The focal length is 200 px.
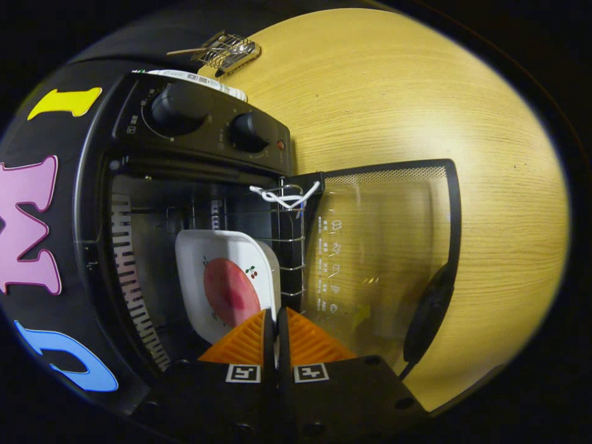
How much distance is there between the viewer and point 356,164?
0.578 feet

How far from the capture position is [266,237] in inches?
7.68

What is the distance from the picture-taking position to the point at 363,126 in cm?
17.3

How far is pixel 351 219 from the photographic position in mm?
178

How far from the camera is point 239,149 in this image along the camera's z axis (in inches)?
5.53

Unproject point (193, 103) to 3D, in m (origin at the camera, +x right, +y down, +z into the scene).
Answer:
(-0.061, -0.086, 0.089)

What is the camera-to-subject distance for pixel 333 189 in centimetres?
18.7

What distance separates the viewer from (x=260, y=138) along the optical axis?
14.3 cm

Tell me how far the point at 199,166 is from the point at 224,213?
117mm

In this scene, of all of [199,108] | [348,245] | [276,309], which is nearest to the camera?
[199,108]

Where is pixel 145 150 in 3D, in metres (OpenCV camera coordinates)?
(-0.083, -0.047, 0.080)

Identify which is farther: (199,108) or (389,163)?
(389,163)

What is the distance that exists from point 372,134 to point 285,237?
0.473 feet

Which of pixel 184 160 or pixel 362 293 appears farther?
pixel 362 293

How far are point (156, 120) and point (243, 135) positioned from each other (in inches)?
2.75

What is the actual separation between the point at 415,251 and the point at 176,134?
0.669 feet

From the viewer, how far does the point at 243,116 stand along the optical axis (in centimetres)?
13.5
